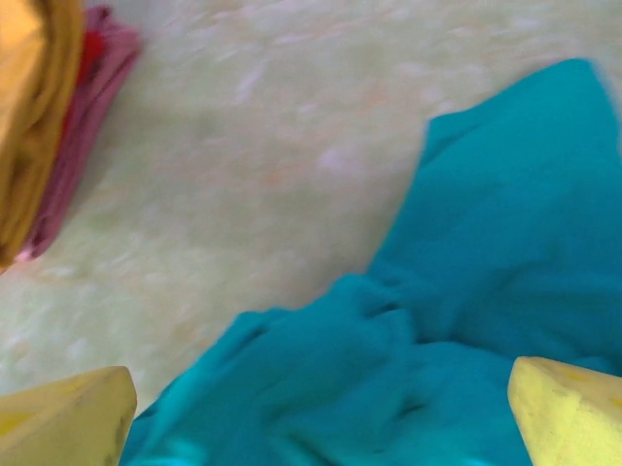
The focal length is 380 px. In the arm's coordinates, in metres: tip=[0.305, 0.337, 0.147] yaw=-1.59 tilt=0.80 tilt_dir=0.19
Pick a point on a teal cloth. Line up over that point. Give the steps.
Teal cloth: at (496, 267)
Where the gripper would land: (371, 374)
Error right in the image ≈ 0.073 m
Error up in the image ≈ 0.053 m
Image right, in the arm's axes = (cos(yaw), sin(yaw)) = (cos(-1.59), sin(-1.59)) = (-0.019, -1.000)
Image up, in the arm's axes = (-sin(yaw), cos(yaw)) = (1.000, -0.019)
Move = error right × image right + error up × image up = 0.073 × (-0.019, -1.000) + 0.053 × (1.000, -0.019) = (0.052, -0.074) m
New position = tip + move = (0.305, 0.337) + (0.052, -0.074) = (0.357, 0.263) m
Length of the move = √(0.052² + (-0.074)²) = 0.090 m
Lined up before the move (within 0.02 m)? 0.090 ≥ 0.02, so no
